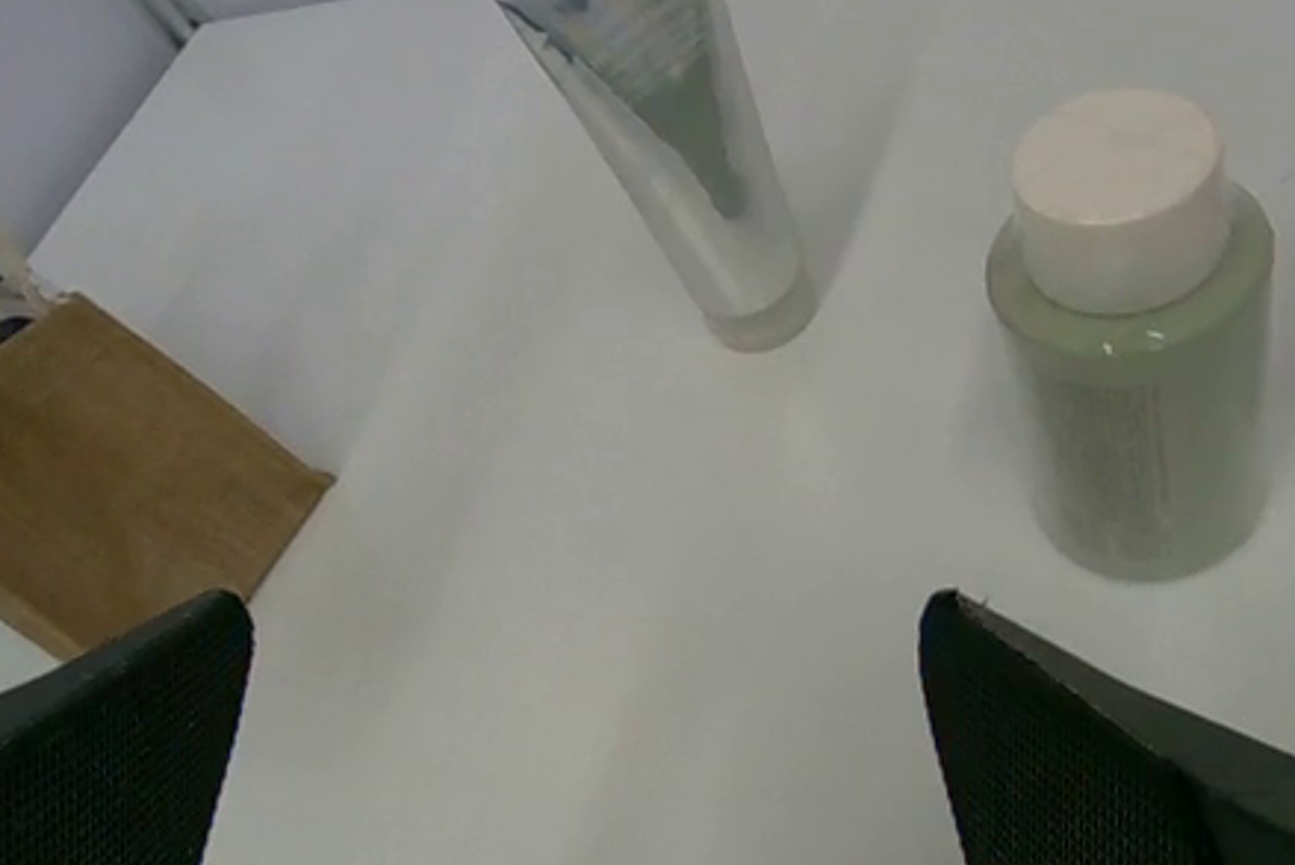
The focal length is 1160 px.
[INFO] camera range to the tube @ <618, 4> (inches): 14.5
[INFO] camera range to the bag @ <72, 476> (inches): 18.6
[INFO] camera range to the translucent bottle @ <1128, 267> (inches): 10.6
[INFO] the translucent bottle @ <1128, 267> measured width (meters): 0.064
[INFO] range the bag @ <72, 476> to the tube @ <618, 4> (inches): 11.3
